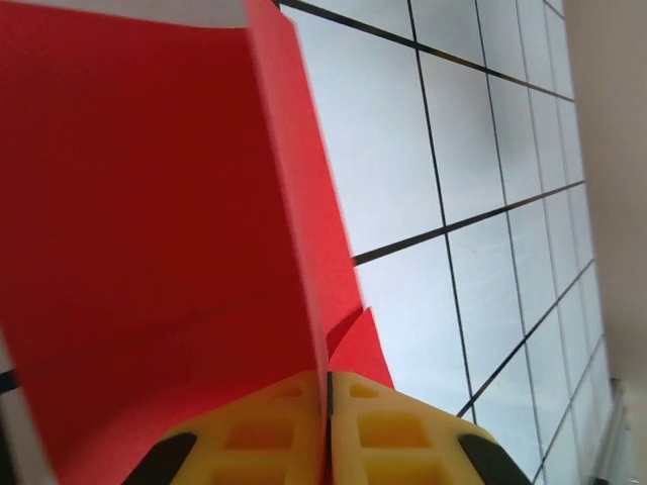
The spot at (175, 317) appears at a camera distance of 0.107 metres.
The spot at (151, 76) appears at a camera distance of 0.107 metres.
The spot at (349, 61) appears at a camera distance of 0.169 metres.
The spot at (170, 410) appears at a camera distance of 0.104 metres.
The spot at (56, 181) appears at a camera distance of 0.089 metres.
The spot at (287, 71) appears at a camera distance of 0.140 metres.
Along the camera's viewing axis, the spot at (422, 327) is 0.196 metres out.
